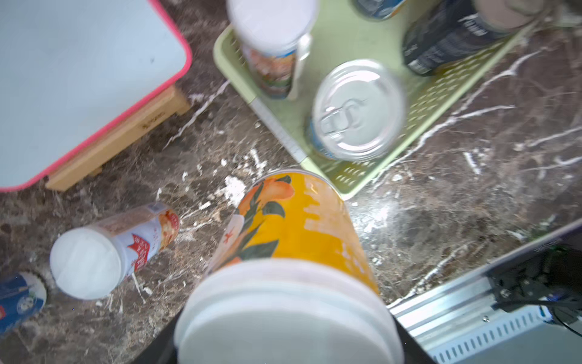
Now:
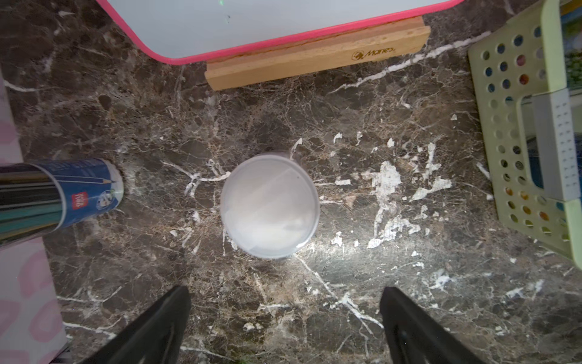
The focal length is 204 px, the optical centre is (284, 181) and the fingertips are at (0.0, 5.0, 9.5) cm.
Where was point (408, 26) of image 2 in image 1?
[163, 97]
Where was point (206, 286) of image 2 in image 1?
[142, 334]
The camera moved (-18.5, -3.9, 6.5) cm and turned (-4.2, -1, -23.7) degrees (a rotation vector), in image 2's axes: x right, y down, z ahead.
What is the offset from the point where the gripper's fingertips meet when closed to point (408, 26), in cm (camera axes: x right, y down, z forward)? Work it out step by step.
Same point in image 1: (163, 97)
Lens distortion: small
With the camera's turn undone = (163, 97) rotated by (4.2, 1, 23.7) degrees = (211, 37)
Parallax in x = 211 - 408 = -197 px
Pixels from centre = 211 - 284 = -73 px
Depth = (focal length · move right - pixels from centre · move ahead) / parallax = (204 · (-18.5) - (-73) · 6.5) / (-197) = (-3774 - (-474.5)) / (-197) = -3299.5 / (-197) = 16.7 cm
Right of the camera ≈ 10.1 cm
Down from the camera ≈ -11.9 cm
From the fingertips = (right, down, depth) - fingertips = (10.1, -11.9, 16.7) - (0.0, 5.0, 9.5) = (10.1, -16.9, 7.2) cm
Between the fingers? no
